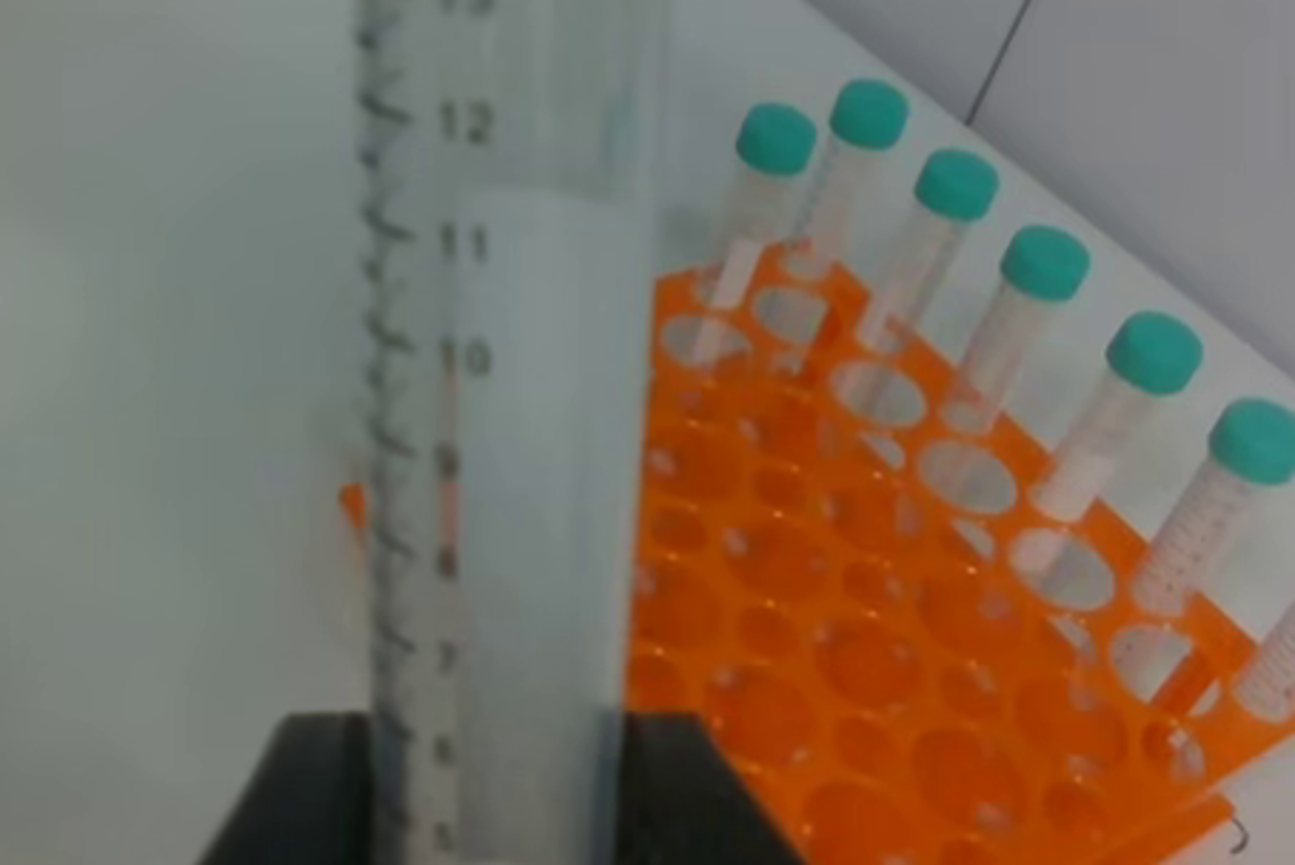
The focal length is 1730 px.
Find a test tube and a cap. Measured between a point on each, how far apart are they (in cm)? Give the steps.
Test tube: pixel (1153, 355), depth ≈ 43.8 cm
Cap: pixel (1262, 441), depth ≈ 42.5 cm
Gap in the image plane ≈ 2.9 cm
Depth gap = 43.8 − 42.5 = 1.3 cm
Distance = √(gap in the image plane² + depth gap²) = √(2.9² + 1.3²) = 3.2 cm
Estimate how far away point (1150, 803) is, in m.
0.10
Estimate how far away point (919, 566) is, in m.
0.48
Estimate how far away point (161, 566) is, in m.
0.48
